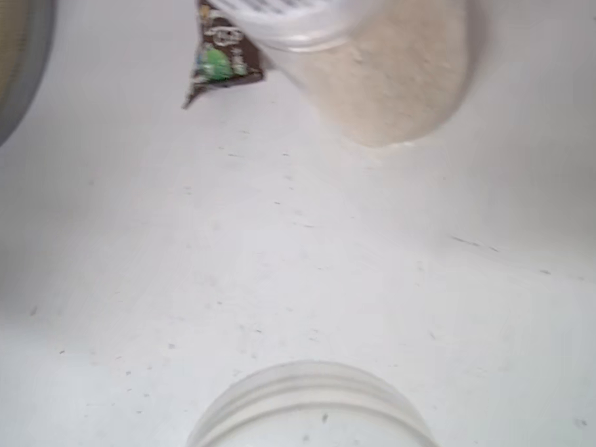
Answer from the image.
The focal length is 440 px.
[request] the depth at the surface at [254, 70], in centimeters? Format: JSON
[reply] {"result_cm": 26.3}
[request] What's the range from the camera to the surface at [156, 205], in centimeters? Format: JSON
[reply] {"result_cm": 30.7}
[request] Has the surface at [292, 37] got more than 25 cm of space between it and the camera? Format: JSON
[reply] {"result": false}
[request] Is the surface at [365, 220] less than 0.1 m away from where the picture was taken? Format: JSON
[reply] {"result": false}
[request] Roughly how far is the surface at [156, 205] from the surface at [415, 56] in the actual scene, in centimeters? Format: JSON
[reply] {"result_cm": 20.3}
